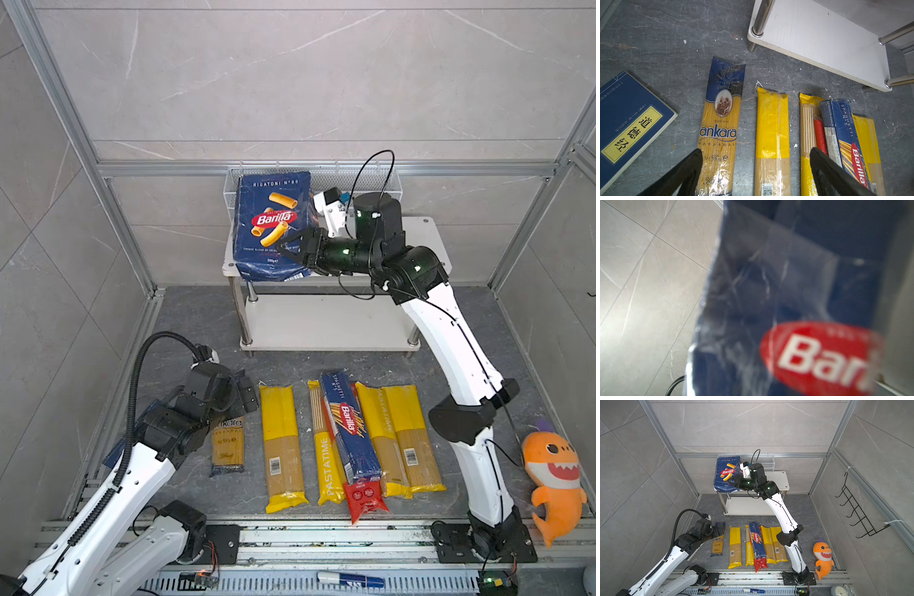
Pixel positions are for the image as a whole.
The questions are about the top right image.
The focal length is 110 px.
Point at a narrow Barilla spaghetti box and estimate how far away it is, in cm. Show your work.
Location: (846, 135)
Endpoints: (827, 149), (858, 141)
Apparent size = √((858 - 827)² + (149 - 141)²) = 32 px
True size ≈ 7.3 cm
Depth = focal length × true size / apparent size = 110 × 7.3 / 32 = 25.1 cm
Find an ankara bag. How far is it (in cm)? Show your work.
Location: (721, 122)
Endpoints: (701, 125), (737, 129)
Apparent size = √((737 - 701)² + (129 - 125)²) = 36 px
True size ≈ 7.4 cm
Depth = focal length × true size / apparent size = 110 × 7.4 / 36 = 22.6 cm
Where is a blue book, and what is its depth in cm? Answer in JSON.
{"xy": [630, 116], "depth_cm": 20.1}
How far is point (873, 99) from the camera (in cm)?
42.9
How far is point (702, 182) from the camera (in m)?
0.199
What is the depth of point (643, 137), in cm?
19.7
